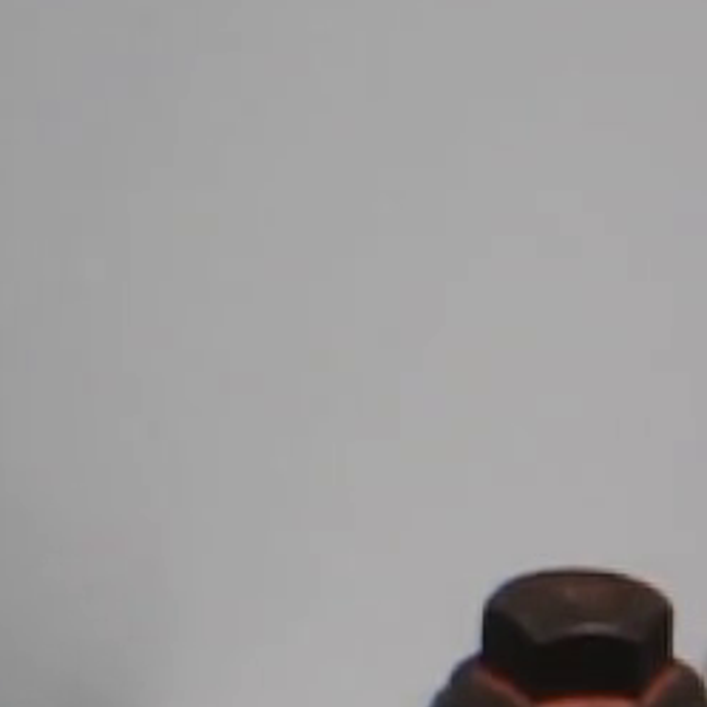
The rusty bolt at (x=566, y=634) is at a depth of 9.7 cm.
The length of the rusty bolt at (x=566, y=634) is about 1.3 cm.
